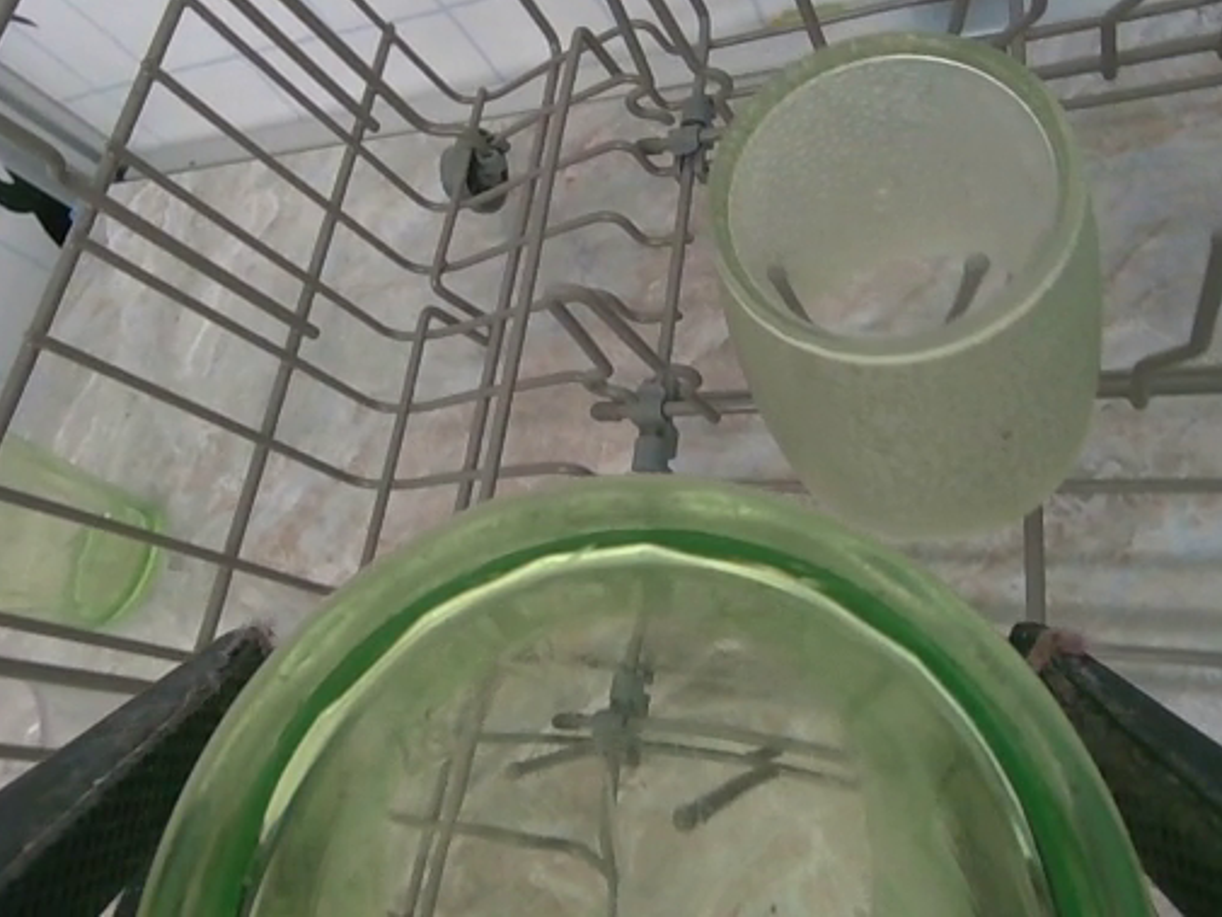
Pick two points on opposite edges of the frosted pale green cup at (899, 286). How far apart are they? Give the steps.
Actual size ~ 5.7 cm
Edge pixels: (728, 313), (1098, 255)
Size in the image = sqrt((1098 - 728)**2 + (313 - 255)**2) = 375 px
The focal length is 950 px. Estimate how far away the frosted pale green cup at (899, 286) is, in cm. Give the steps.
Distance = focal length * actual size / size in the image = 950 * 5.7 / 375 = 14.4 cm
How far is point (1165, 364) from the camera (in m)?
0.265
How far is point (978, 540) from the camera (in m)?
0.268
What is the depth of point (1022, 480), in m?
0.193
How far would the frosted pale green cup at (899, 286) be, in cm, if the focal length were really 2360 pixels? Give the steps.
Distance = focal length * actual size / size in the image = 2360 * 5.7 / 375 = 35.9 cm
